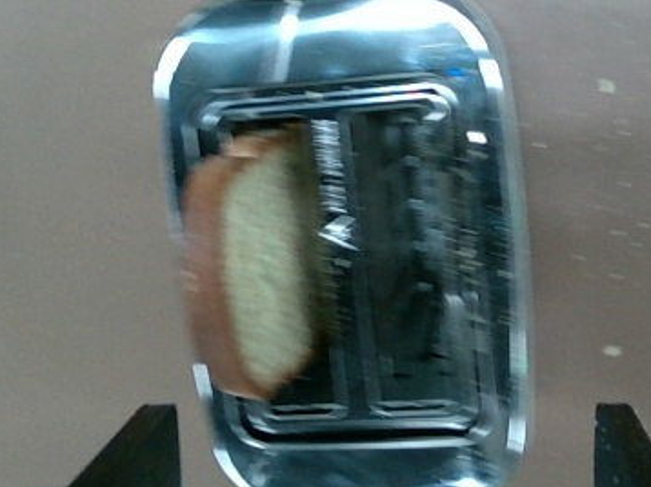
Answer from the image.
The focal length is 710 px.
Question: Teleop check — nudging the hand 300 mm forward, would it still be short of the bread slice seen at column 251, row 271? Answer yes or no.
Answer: No.

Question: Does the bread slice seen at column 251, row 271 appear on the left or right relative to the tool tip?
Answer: Looks like left.

